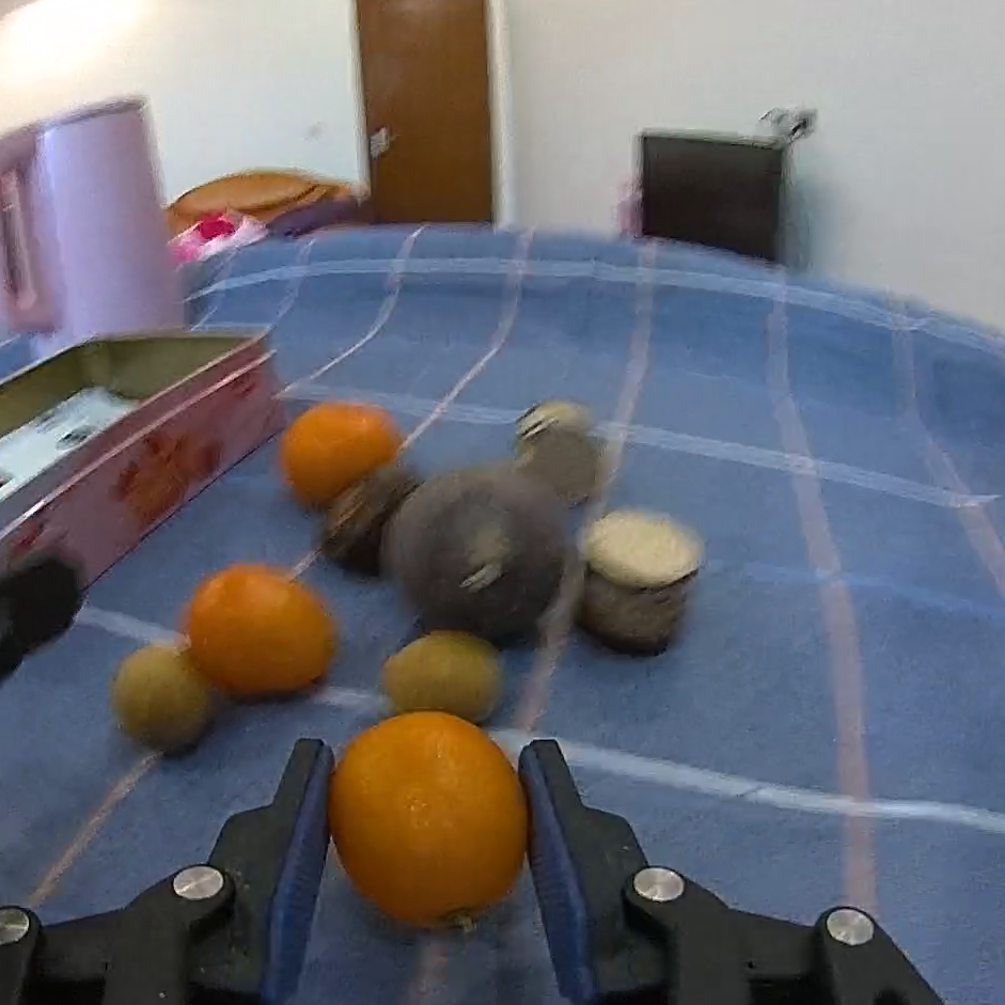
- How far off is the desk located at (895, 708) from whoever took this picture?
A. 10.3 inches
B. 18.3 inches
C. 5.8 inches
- C.
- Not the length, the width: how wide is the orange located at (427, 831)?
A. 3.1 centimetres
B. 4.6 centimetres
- A.
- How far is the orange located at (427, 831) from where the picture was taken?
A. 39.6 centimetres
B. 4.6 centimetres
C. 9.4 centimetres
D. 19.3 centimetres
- C.
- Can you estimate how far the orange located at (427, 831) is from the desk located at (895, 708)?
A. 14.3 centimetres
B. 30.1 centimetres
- A.
